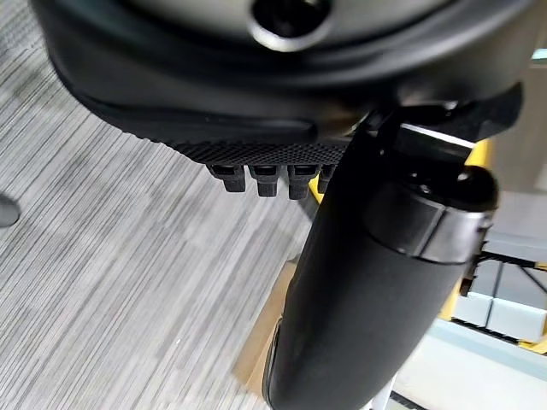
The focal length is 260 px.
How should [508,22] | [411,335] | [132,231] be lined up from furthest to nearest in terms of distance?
[132,231], [411,335], [508,22]

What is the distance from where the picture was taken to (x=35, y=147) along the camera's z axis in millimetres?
460

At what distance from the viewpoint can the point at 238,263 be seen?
3.065 feet

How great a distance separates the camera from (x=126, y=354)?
67.8 centimetres

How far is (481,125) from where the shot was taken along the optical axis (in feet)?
0.17

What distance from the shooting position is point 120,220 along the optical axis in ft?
1.95

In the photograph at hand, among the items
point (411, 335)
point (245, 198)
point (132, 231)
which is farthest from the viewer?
point (245, 198)

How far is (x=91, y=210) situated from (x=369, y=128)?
0.65 meters

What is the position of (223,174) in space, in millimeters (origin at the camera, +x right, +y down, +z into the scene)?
(-35, -22, 143)

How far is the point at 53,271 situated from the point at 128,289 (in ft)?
0.53

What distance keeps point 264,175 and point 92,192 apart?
1.792 feet

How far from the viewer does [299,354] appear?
8.8 cm

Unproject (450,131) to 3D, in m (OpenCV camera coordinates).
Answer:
(0.034, -0.017, 0.054)

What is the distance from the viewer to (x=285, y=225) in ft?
3.66

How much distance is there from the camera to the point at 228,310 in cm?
95.2

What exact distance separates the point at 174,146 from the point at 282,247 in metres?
1.06

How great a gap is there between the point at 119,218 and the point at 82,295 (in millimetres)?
182

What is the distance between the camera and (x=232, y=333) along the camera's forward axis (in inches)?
39.64

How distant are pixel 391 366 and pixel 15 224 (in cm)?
64.4

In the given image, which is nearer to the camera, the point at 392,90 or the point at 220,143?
the point at 392,90

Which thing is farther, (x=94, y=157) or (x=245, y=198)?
(x=245, y=198)

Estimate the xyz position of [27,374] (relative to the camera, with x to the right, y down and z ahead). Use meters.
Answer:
(-0.529, 0.328, 0.518)

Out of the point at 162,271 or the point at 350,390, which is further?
the point at 162,271
